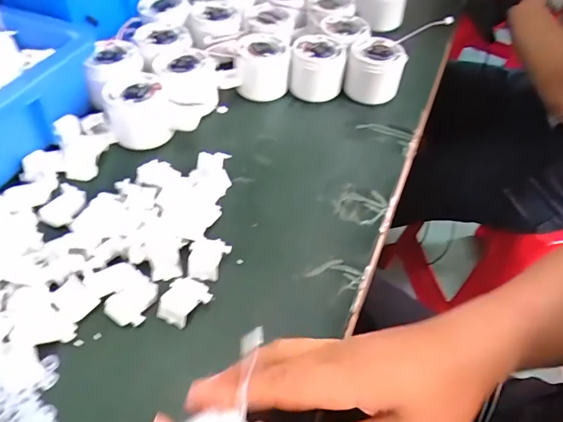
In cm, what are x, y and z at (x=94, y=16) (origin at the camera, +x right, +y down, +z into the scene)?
(-18.9, -19.7, 44.2)

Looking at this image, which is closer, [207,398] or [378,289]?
[207,398]

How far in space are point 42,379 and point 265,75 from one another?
337mm

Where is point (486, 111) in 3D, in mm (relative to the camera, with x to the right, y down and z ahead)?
(436, -212, 926)

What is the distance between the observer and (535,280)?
12.49 inches

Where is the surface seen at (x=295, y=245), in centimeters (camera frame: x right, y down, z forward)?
(1.1, 2.8, 35.7)

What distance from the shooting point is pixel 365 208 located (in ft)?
1.260

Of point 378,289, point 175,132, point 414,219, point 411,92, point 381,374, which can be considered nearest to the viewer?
point 381,374

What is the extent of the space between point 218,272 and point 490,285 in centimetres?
70.4

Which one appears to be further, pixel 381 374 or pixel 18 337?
pixel 18 337

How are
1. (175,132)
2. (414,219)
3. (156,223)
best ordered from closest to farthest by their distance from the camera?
(156,223)
(175,132)
(414,219)

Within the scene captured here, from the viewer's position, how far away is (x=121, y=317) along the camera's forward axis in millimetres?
303

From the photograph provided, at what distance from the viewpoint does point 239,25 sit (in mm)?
485

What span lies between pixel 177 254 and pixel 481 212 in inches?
26.58

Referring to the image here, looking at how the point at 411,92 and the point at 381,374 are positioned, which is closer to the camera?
the point at 381,374

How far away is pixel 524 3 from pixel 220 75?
475 millimetres

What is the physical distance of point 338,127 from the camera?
0.474 meters

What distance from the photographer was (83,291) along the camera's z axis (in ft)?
1.008

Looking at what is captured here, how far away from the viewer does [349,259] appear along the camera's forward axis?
0.350 m

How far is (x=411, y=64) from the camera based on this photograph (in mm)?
525

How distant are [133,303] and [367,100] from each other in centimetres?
32.6

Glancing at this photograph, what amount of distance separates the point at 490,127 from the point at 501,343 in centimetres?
80.8

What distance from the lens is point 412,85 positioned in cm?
56.0
